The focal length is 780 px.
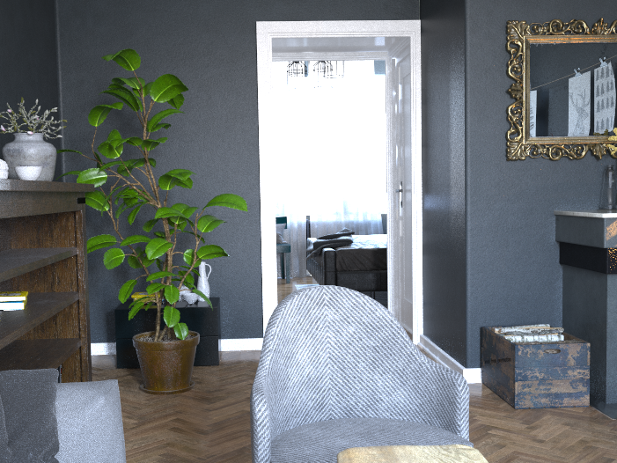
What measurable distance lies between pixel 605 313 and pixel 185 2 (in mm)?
3373

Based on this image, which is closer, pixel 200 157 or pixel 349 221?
pixel 200 157

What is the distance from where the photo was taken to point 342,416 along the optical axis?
2.42m

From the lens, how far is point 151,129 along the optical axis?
4277 millimetres

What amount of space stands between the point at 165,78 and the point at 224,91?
124 centimetres

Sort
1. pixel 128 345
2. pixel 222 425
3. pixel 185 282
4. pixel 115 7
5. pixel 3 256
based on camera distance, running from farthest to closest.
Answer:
1. pixel 115 7
2. pixel 128 345
3. pixel 185 282
4. pixel 222 425
5. pixel 3 256

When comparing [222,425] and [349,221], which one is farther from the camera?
[349,221]

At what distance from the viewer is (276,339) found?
2269 mm

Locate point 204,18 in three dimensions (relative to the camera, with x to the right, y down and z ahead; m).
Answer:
(-0.71, -1.46, 5.38)

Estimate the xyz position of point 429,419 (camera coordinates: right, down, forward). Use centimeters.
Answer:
(36, 56, 234)

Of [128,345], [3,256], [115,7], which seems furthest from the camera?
[115,7]

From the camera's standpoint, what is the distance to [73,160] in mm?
5352

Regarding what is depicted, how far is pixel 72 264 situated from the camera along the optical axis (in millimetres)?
4017

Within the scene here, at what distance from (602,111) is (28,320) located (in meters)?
3.25

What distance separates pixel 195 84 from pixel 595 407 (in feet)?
10.7

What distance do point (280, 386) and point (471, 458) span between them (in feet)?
2.54

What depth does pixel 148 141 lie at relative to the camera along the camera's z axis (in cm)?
426

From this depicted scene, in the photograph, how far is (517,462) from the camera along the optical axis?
10.3ft

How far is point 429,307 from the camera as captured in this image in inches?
211

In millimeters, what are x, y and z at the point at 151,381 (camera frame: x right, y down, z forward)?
(-872, 835, 4299)

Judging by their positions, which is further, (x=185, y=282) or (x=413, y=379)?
(x=185, y=282)

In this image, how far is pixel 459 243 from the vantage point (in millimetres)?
4596

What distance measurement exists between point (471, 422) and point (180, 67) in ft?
10.2
